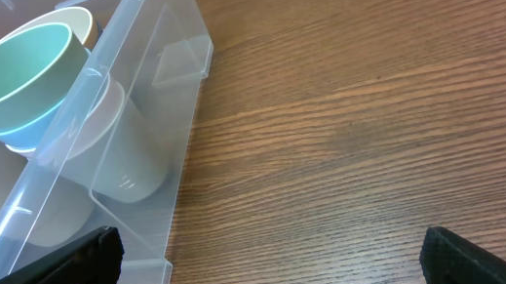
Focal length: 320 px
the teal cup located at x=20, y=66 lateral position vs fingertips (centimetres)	16 to the left
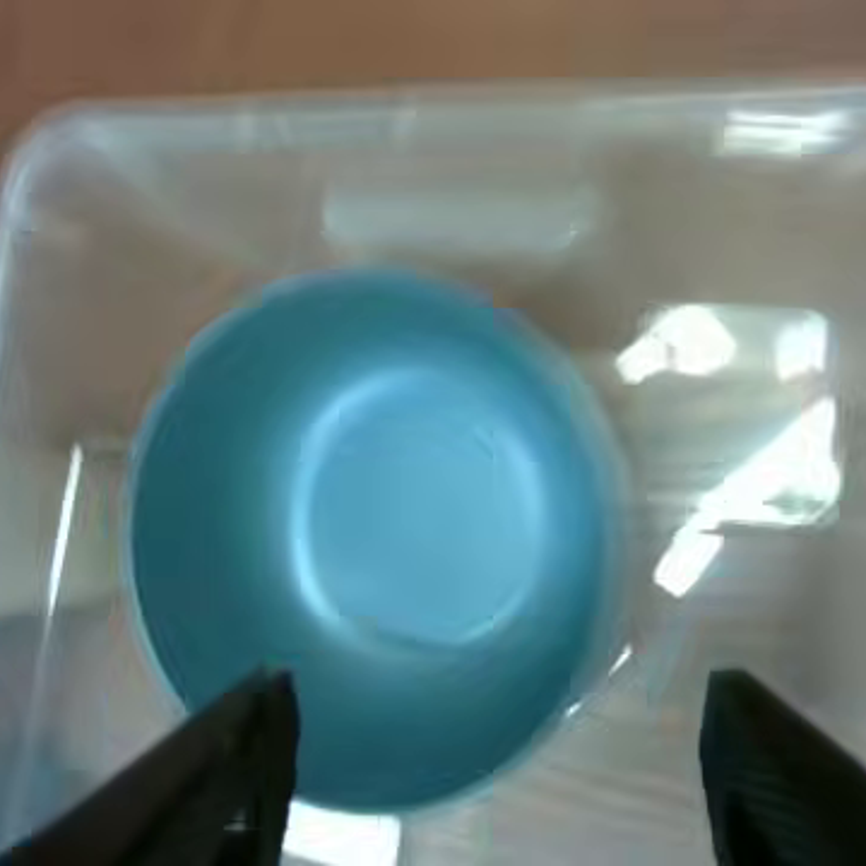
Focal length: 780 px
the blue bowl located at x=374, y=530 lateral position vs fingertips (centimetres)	4 to the left
